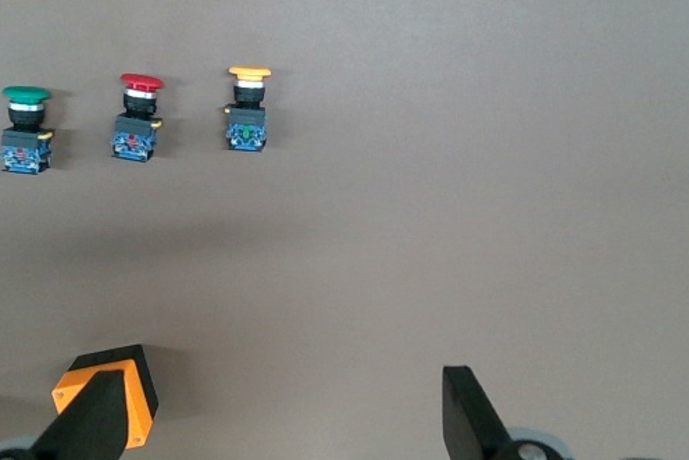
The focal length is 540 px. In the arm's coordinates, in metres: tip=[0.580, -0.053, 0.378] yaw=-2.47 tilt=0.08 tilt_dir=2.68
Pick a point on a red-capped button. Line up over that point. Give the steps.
Red-capped button: pixel (142, 82)
Where the gripper would land: (291, 168)
Offset right in the picture ≈ -0.133 m
Offset up in the picture ≈ 0.087 m
Picture right, in the arm's axes = (cos(yaw), sin(yaw)) = (cos(-2.47), sin(-2.47)) = (-0.783, -0.622)
Picture up, in the arm's axes = (-sin(yaw), cos(yaw)) = (0.622, -0.783)
Move = offset right × picture right + offset up × picture up = -0.133 × (-0.783, -0.622) + 0.087 × (0.622, -0.783) = (0.158, 0.015) m
Goal = tip + move = (0.580, -0.053) + (0.158, 0.015) = (0.738, -0.038) m
Length of the move = √(0.158² + 0.015²) = 0.159 m
Lined up before moving (within 0.02 m)? 0.159 ≥ 0.02, so no
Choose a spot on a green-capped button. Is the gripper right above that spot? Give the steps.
Green-capped button: pixel (21, 95)
Where the gripper would land: (291, 168)
Offset right in the picture ≈ -0.240 m
Offset up in the picture ≈ 0.077 m
Picture right, in the arm's axes = (cos(yaw), sin(yaw)) = (cos(-2.47), sin(-2.47)) = (-0.783, -0.622)
Picture up, in the arm's axes = (-sin(yaw), cos(yaw)) = (0.622, -0.783)
Move = offset right × picture right + offset up × picture up = -0.240 × (-0.783, -0.622) + 0.077 × (0.622, -0.783) = (0.236, 0.089) m
Goal = tip + move = (0.580, -0.053) + (0.236, 0.089) = (0.816, 0.036) m
Length of the move = √(0.236² + 0.089²) = 0.252 m
Lined up (within 0.02 m)? 0.252 ≥ 0.02, so no
